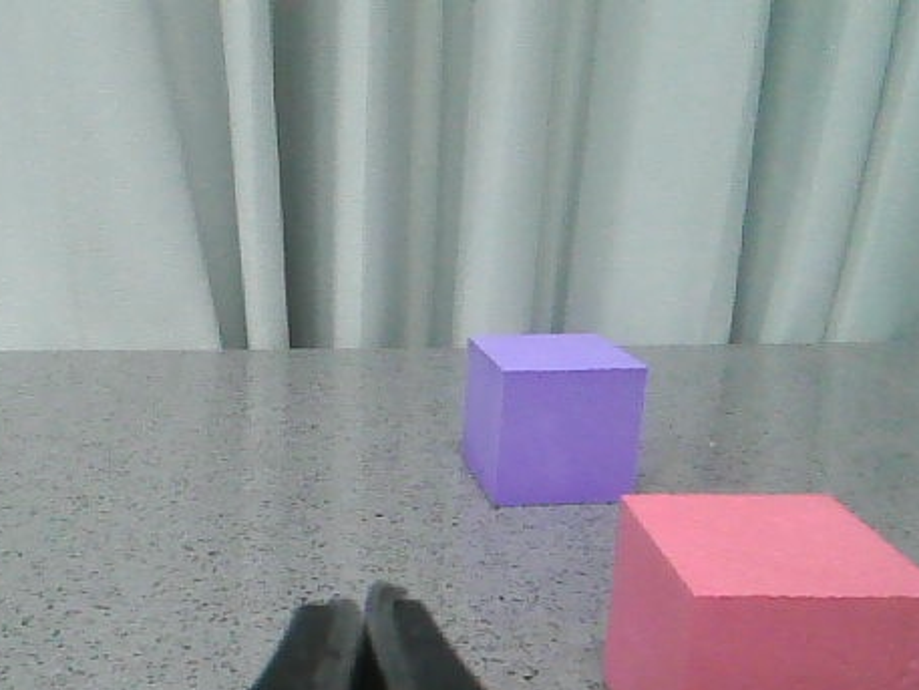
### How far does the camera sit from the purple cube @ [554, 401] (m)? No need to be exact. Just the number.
0.40

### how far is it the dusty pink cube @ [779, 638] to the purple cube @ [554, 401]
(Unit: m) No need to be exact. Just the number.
0.18

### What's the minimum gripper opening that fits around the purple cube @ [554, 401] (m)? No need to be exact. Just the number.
0.08

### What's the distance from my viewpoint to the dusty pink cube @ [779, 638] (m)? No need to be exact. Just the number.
0.23

